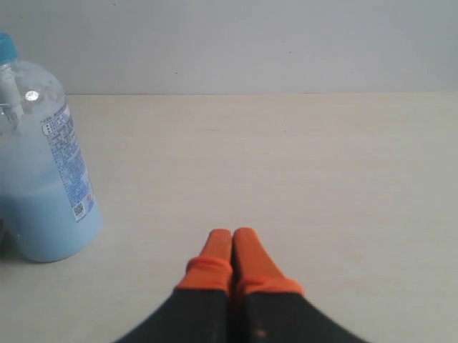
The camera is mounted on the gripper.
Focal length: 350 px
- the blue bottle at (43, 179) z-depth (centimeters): 31.2
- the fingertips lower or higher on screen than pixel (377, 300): higher
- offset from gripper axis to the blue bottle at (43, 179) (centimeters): left: 16.1 / down: 5.3
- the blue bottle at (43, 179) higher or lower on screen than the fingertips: higher
